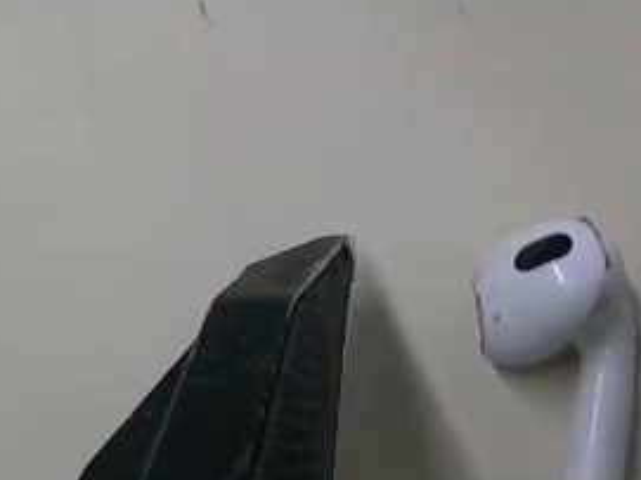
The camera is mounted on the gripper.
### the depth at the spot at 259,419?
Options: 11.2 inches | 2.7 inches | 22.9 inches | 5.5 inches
2.7 inches

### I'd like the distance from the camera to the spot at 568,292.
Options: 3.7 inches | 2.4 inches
3.7 inches

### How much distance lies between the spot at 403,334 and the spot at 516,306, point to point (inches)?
0.6 inches

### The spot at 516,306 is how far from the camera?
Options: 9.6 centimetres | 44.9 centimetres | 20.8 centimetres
9.6 centimetres

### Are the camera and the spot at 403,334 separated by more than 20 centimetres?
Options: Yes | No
No

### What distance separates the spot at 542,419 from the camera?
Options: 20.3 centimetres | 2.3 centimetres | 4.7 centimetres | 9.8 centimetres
9.8 centimetres

